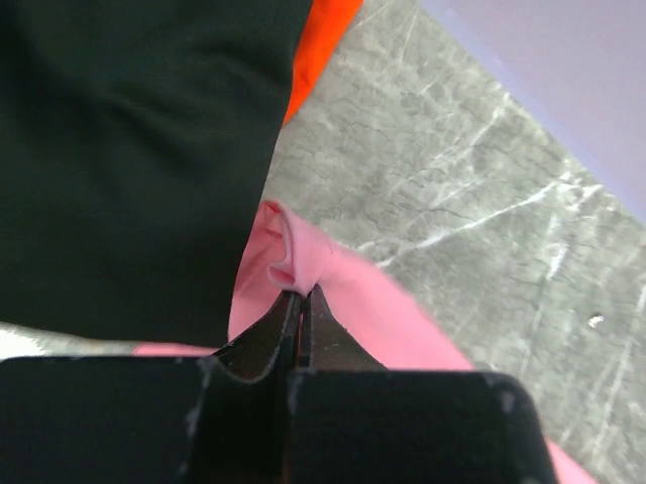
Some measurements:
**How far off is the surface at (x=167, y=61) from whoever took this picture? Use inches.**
~4.7 in.

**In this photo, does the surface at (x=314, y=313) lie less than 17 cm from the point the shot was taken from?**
Yep.

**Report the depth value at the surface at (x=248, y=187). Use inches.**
~5.6 in.

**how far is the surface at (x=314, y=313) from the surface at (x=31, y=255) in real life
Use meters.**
~0.082 m.

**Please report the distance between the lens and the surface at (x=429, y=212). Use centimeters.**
~25.0 cm.

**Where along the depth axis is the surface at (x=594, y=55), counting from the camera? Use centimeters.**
~26.1 cm.

